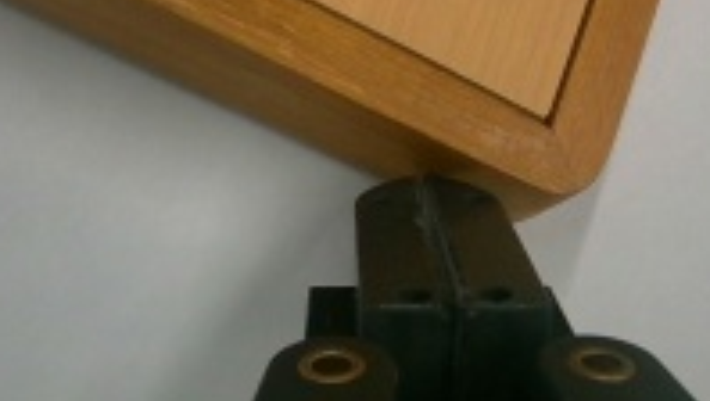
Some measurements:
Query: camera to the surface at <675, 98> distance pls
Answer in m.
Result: 0.134 metres
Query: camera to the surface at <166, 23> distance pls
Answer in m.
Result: 0.096 metres
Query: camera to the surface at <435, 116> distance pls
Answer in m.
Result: 0.099 metres
